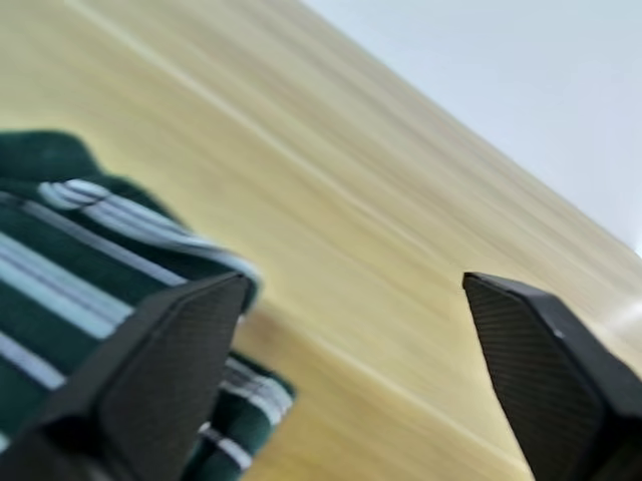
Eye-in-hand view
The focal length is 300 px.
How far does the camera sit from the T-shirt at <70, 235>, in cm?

The camera is 13.3 cm from the T-shirt at <70, 235>.

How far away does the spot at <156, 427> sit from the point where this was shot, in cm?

It's roughly 6.4 cm from the lens.

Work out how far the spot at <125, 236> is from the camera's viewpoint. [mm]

About 139 mm from the camera.

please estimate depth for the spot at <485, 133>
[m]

Its depth is about 0.492 m.

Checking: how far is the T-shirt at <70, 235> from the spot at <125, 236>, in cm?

Around 2.1 cm, point to point.

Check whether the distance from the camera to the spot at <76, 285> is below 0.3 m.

yes

